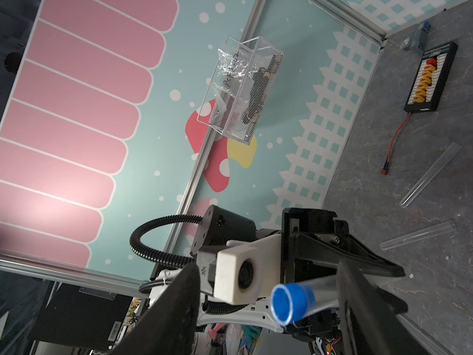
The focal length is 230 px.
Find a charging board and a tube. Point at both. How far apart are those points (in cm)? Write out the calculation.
Charging board: pixel (423, 99), depth ≈ 50.0 cm
Tube: pixel (455, 148), depth ≈ 41.2 cm
Difference across the image ≈ 10.3 cm
Depth difference = 50.0 - 41.2 = 8.8 cm
Distance = √(difference across the image² + depth difference²) = √(10.3² + 8.8²) = 13.5 cm
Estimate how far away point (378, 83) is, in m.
0.695
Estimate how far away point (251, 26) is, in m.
0.690
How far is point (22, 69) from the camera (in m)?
0.590
